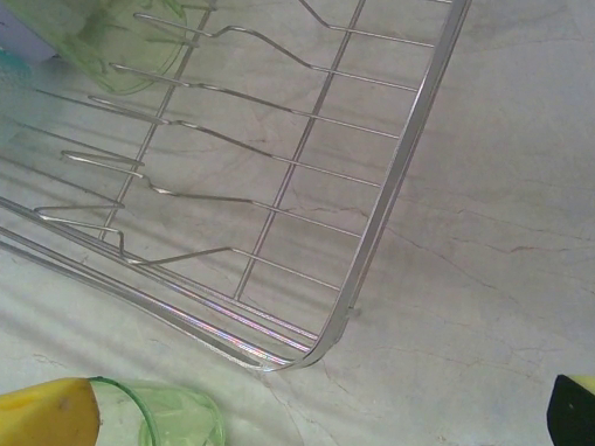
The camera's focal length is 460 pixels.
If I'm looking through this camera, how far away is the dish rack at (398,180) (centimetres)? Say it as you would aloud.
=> twenty-seven centimetres
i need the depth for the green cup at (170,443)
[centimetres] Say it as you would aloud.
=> twenty-one centimetres
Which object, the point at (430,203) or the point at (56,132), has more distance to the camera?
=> the point at (56,132)
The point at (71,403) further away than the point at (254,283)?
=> nope
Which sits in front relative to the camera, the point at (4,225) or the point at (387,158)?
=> the point at (387,158)
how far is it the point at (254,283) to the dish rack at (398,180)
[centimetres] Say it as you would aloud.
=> eleven centimetres
